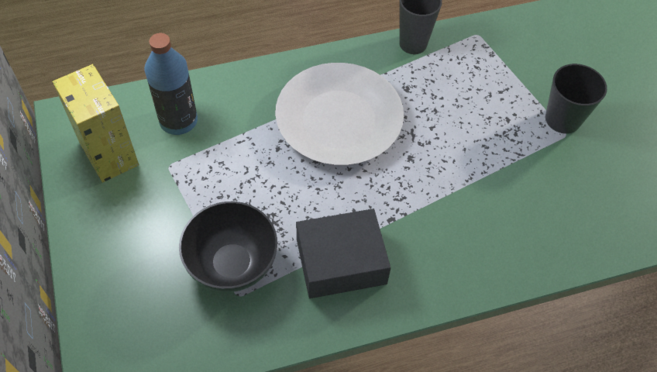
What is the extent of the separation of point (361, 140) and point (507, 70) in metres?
0.31

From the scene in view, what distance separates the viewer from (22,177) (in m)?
1.11

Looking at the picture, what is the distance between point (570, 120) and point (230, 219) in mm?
579

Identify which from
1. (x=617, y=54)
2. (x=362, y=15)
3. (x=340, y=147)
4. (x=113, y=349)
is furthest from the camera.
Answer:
(x=362, y=15)

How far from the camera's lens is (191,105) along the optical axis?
47.91 inches

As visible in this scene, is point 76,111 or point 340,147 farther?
point 340,147

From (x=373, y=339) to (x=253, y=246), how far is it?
229 millimetres

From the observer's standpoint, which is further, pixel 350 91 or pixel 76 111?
pixel 350 91

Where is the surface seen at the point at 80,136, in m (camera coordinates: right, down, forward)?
(-0.368, -0.074, 1.110)

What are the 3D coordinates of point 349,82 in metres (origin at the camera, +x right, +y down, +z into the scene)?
(0.036, -0.181, 1.307)

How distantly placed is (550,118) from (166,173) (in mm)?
647

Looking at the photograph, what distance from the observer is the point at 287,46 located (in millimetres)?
2593

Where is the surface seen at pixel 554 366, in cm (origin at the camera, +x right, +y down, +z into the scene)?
(60.8, 48.7, 200.9)

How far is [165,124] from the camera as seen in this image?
123.1 centimetres

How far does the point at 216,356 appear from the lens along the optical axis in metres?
1.05

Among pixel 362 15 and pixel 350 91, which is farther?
pixel 362 15

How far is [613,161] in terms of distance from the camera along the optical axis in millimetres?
1245

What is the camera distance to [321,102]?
1.29 metres

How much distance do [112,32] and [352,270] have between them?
1.85m

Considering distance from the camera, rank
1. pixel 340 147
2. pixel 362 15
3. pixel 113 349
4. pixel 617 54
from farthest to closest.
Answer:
pixel 362 15, pixel 617 54, pixel 340 147, pixel 113 349

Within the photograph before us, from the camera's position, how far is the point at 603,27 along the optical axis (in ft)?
4.62

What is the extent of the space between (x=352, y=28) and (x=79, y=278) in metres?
1.75

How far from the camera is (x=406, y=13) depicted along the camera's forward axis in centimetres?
127.3
